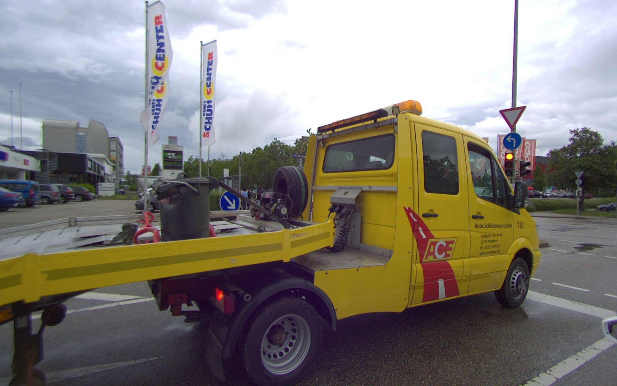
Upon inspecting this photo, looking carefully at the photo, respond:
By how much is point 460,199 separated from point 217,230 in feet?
8.77

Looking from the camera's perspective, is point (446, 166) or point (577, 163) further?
point (577, 163)

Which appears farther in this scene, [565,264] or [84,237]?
[565,264]

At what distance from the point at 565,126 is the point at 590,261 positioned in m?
40.4

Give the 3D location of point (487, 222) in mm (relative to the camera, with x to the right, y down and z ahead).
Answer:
(2176, 319, 3908)

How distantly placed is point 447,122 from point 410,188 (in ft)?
3.48

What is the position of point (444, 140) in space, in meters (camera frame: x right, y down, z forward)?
(1.53, -0.60, 3.61)

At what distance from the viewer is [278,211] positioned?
3.61 metres

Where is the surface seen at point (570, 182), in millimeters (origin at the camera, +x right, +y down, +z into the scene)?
(29991, -1467, 36572)

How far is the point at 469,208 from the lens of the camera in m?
3.72

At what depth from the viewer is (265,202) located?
3270mm

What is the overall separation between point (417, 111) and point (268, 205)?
1.91 m

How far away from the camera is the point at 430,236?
3.32 metres

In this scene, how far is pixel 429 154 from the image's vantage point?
338 cm

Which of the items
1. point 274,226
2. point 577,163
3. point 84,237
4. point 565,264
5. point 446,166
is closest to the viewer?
point 274,226

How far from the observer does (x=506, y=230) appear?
13.8 ft

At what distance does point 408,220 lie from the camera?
3.17 m

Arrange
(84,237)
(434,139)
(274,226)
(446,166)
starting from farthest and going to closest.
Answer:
(446,166), (434,139), (84,237), (274,226)

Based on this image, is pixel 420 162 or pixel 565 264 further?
pixel 565 264

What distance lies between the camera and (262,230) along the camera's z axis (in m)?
3.02

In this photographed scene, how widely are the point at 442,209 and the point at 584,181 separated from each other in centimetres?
4462

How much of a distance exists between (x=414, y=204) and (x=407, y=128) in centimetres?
75

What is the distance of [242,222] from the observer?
3.24 m
